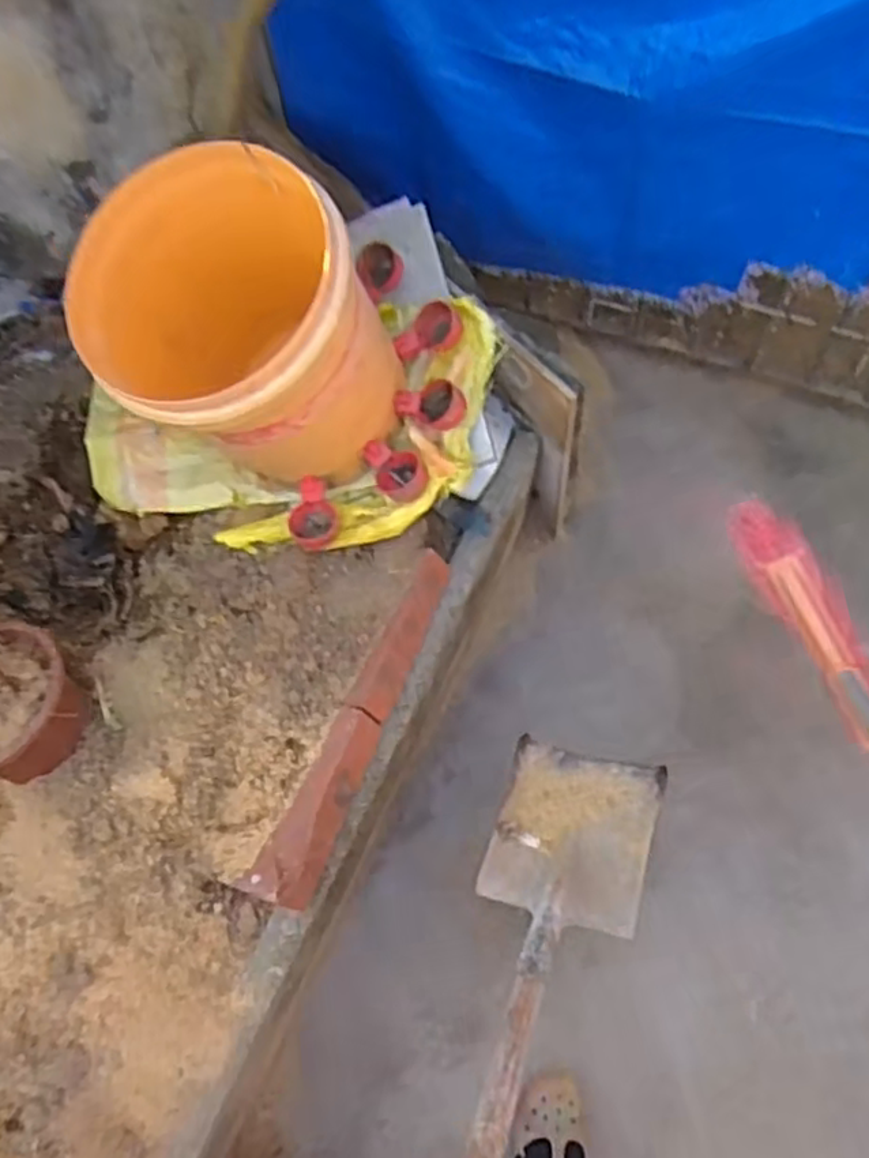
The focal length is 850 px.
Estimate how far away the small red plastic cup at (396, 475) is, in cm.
107.9
